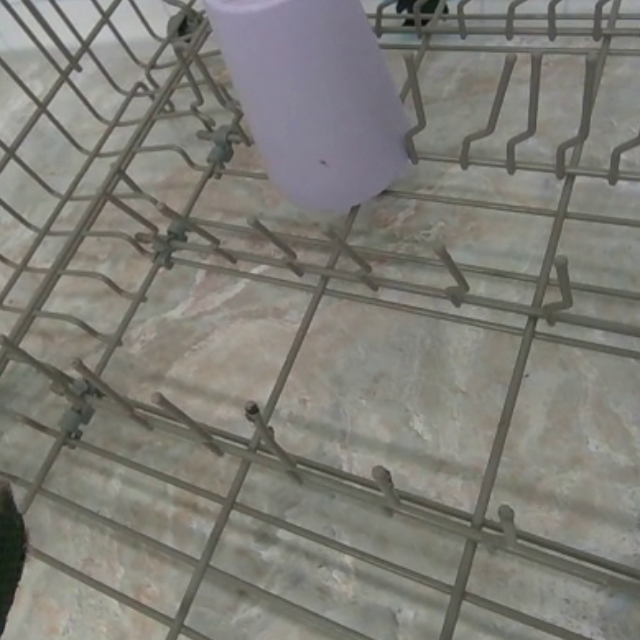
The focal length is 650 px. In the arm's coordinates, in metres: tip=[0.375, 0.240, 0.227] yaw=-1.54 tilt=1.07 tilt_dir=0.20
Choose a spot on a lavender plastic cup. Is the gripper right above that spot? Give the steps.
Lavender plastic cup: at (310, 63)
Going straight down, the gripper lands at: (485, 638)
Error right in the image ~ -0.031 m
Error up in the image ~ 0.206 m
Image right, in the arm's axes = (cos(yaw), sin(yaw)) = (cos(-1.54), sin(-1.54)) = (0.031, -1.000)
Image up, in the arm's axes = (-sin(yaw), cos(yaw)) = (1.000, 0.031)
Move = error right * image right + error up * image up = -0.031 * (0.031, -1.000) + 0.206 * (1.000, 0.031) = (0.205, 0.037) m
New position = tip + move = (0.375, 0.240) + (0.205, 0.037) = (0.580, 0.277) m
Distance to move = sqrt(0.205**2 + 0.037**2) = 0.208 m
Lined up (within 0.02 m)? 0.208 >= 0.02, so no
